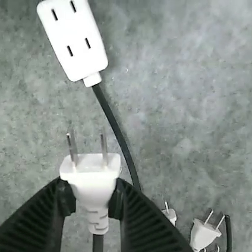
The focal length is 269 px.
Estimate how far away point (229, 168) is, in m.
0.234
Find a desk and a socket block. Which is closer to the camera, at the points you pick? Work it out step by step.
Desk: pixel (222, 107), depth ≈ 21.5 cm
Socket block: pixel (72, 38), depth ≈ 17.0 cm
Depths: 17.0 < 21.5
Closer: socket block
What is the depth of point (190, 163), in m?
0.229
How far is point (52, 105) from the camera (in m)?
0.202
